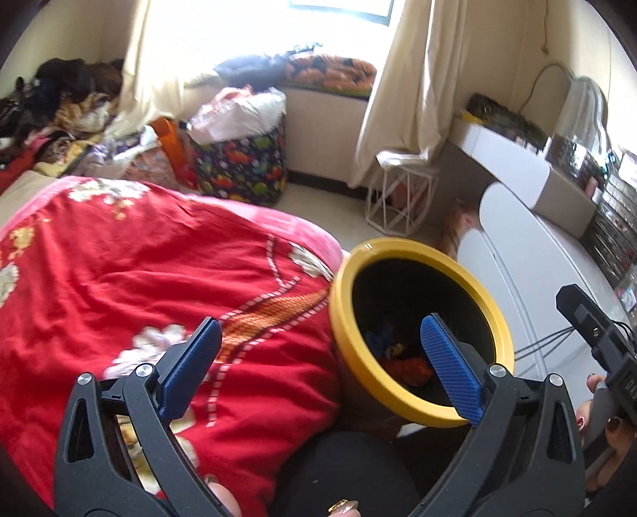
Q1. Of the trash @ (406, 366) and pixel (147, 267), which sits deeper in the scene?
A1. trash @ (406, 366)

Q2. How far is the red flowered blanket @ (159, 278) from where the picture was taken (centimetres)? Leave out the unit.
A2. 24.7

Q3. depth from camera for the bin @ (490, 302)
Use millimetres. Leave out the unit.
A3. 308

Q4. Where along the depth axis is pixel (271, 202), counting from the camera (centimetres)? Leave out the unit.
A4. 133.1

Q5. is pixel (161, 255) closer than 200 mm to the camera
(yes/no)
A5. No

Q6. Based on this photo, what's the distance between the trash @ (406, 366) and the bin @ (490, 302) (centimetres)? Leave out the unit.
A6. 18.2

